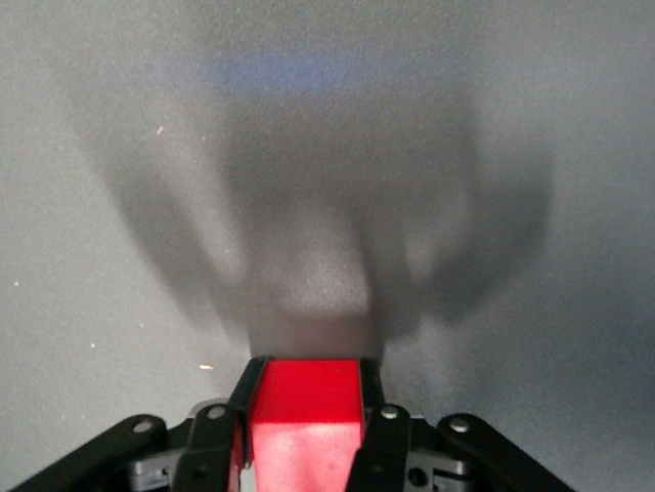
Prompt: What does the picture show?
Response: A black gripper holds a red block over a plain grey surface.

Prompt: How far apart, point to point, are the surface at 330,99 and the red cube at 304,408?
Response: Roughly 97 millimetres

Prompt: Is the surface at 38,303 more distant from the camera than 200 millimetres? Answer yes or no.
Response: No

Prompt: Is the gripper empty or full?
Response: It is full, with a red block between its jaws.

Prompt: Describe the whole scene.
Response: A red block sits between the black jaws of a gripper at the bottom of the view. Beyond it is a plain grey surface with soft dark shadows, a faint bluish patch and a few tiny pale specks.

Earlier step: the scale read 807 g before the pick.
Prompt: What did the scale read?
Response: 807 g

Prompt: Compute the depth of the surface at 619,87 in camera coordinates.
Response: Roughly 114 millimetres

Prompt: The surface at 15,182 is how far from the camera?
Response: Roughly 124 millimetres

